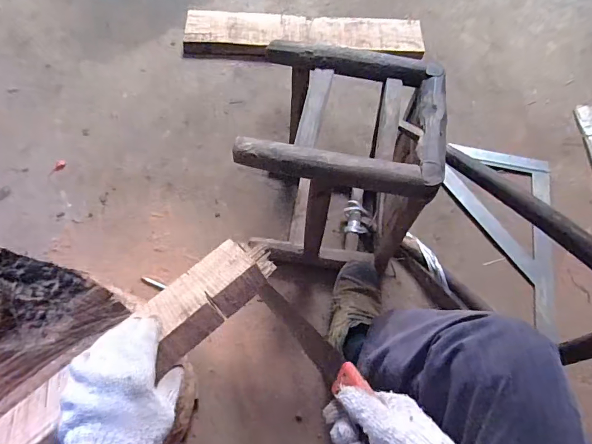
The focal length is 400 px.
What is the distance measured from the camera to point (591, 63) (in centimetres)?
116.5

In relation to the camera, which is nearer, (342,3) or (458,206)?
(458,206)

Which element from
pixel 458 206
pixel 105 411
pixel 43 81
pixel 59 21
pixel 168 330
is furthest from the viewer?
pixel 59 21

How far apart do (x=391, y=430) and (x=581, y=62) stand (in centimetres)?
130.4

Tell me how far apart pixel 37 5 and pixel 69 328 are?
1127mm

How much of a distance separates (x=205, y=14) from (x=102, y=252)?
2.376 ft

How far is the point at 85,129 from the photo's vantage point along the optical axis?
3.337 feet

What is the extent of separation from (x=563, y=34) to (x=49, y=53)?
4.981ft

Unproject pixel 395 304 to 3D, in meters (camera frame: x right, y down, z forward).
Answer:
(0.222, 0.185, 0.889)

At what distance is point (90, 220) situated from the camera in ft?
3.003

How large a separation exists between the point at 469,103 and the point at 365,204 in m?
0.492

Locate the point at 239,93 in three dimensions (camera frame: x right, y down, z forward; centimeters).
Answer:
(-15.7, -35.9, 110.9)

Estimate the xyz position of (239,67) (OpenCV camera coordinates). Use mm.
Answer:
(-159, -430, 1110)

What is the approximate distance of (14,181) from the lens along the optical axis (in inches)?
37.00

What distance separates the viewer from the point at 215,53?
43.72 inches

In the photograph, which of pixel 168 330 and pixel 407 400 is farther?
pixel 168 330

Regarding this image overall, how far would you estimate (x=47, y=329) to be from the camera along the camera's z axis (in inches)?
20.44

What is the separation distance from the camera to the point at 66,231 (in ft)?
2.951

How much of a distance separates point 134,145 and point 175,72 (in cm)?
25.7

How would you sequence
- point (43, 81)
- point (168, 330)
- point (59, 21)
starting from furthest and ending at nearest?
point (59, 21)
point (43, 81)
point (168, 330)

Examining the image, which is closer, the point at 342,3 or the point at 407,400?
the point at 407,400

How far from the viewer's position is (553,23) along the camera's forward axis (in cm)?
124.5

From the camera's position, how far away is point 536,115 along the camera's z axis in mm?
1078
